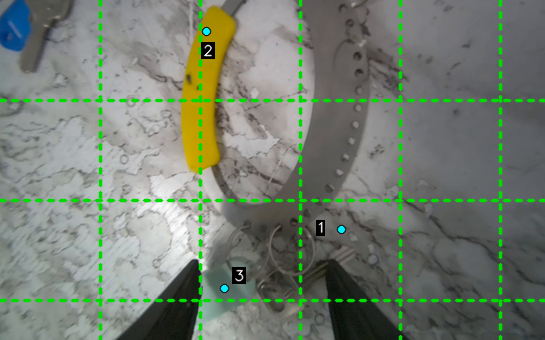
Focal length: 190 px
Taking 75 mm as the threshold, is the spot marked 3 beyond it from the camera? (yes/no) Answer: yes
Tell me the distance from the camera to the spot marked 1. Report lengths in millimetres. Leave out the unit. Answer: 99
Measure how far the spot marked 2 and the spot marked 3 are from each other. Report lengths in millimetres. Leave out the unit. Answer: 129
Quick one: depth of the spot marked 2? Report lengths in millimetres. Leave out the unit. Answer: 99
